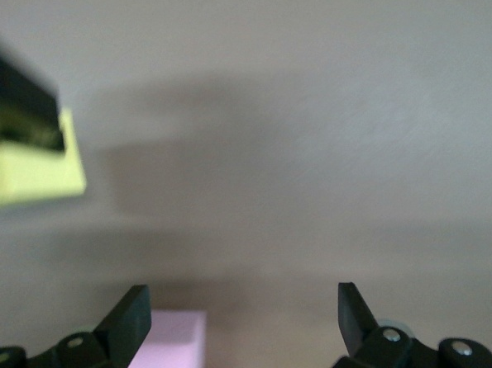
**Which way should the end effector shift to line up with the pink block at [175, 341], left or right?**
Looks like left.

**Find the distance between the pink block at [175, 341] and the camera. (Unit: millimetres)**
The pink block at [175, 341] sits about 252 mm away.

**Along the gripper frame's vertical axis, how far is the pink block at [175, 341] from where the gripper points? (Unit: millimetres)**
The gripper's vertical error to the pink block at [175, 341], expressed in its own frame, is 85 mm down.

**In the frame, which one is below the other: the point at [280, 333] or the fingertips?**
The point at [280, 333] appears below the fingertips in the frame.

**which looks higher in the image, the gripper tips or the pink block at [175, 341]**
In the image, the gripper tips appear higher than the pink block at [175, 341].

